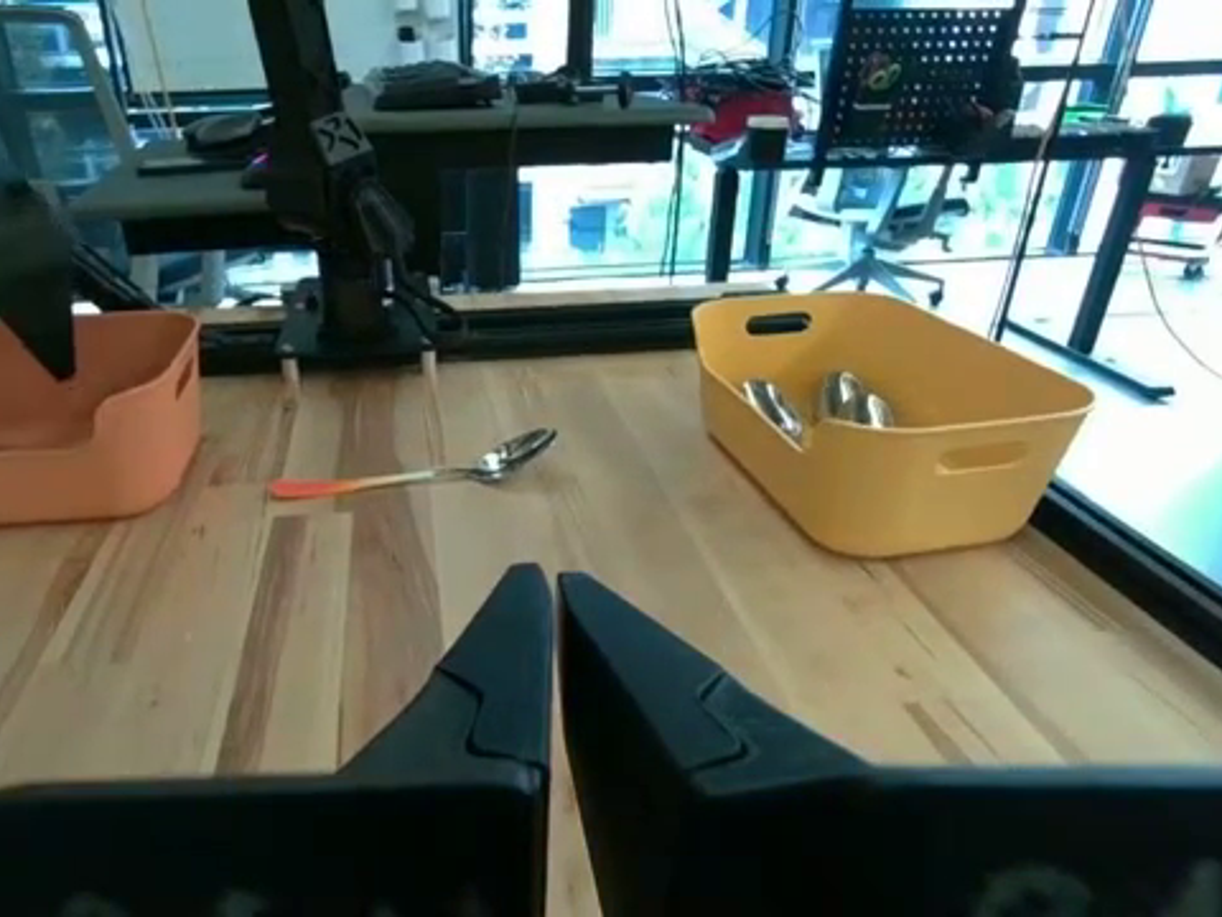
### what is distance between the spoon at pixel column 518, row 449 and the yellow bin at pixel column 930, row 485
Answer in mm.
The estimated distance from the yellow bin at pixel column 930, row 485 to the spoon at pixel column 518, row 449 is 225 millimetres.

### The spoon is how far from the camera? Answer in mm.
The spoon is at a depth of 504 millimetres.

### The yellow bin — how wide is it in reality? Answer in mm.
The width across the yellow bin works out to 209 millimetres.

